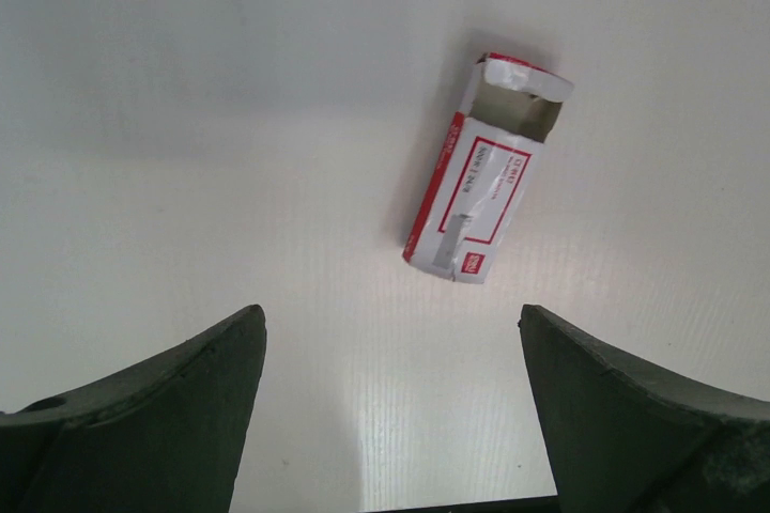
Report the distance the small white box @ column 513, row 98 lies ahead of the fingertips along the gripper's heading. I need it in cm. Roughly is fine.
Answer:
Ignoring sideways offset, the small white box @ column 513, row 98 is ahead of the fingertips along the tool axis by 9cm.
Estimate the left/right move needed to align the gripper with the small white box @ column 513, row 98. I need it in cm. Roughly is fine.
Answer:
To be in line with the small white box @ column 513, row 98, the fingertips should slide 5cm right.
